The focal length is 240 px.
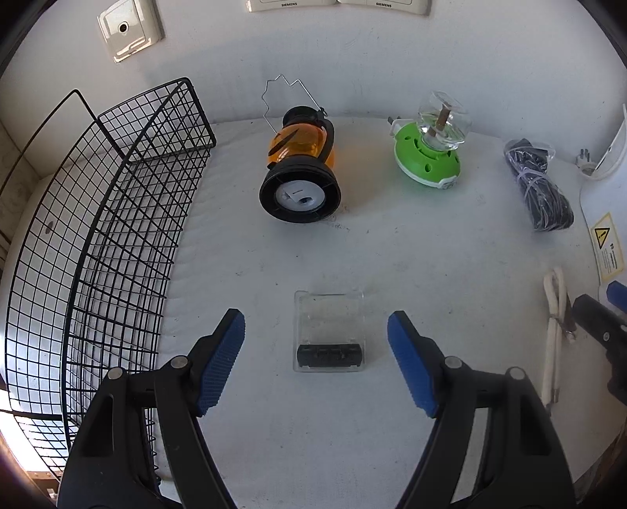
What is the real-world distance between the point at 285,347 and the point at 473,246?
16.7 cm

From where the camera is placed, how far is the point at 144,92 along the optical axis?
15.4 centimetres

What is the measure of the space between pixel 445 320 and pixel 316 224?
0.12m

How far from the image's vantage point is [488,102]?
195mm

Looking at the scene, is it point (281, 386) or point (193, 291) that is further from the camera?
point (193, 291)

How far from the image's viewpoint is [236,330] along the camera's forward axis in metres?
0.10

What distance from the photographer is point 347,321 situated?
15.5cm

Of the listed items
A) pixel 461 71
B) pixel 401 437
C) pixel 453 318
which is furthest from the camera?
pixel 461 71

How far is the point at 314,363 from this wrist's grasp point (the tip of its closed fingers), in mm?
36

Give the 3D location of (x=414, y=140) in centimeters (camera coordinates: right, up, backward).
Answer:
(8.5, 9.6, -18.1)

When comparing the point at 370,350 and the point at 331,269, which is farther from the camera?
the point at 331,269

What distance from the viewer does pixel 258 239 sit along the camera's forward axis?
0.18m

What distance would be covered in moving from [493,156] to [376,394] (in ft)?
0.93

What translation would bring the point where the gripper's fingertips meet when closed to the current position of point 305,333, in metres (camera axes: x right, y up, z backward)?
(-0.006, -0.019, -0.023)

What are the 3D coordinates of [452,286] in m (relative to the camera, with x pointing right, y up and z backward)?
(0.102, -0.026, -0.159)

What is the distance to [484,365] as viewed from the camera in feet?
0.43

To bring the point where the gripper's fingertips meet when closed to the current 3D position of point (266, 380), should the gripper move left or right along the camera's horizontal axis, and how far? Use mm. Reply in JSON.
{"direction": "left", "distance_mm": 32}

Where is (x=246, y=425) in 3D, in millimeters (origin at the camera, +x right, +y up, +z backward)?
(-46, -116, -127)

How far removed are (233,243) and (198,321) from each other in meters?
0.07

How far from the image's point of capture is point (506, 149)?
0.20m

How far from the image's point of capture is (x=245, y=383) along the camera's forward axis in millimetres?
140

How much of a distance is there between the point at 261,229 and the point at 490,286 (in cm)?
19.1

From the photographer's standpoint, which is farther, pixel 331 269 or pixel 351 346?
pixel 331 269

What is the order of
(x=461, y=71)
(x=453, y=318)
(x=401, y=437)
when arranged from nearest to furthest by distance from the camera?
1. (x=401, y=437)
2. (x=453, y=318)
3. (x=461, y=71)

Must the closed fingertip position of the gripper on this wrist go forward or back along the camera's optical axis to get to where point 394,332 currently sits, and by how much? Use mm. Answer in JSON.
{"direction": "back", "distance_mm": 28}

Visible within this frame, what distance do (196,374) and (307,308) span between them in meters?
0.10

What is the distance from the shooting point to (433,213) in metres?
0.19
